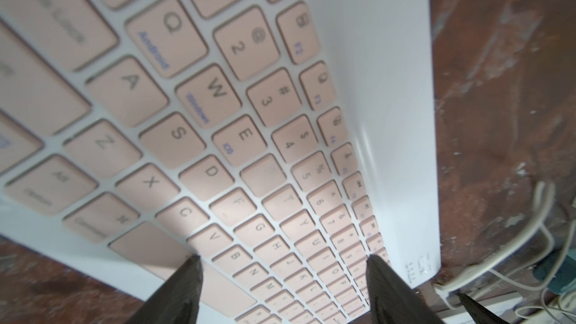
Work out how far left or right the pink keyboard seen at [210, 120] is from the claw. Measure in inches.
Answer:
0.9 inches left.
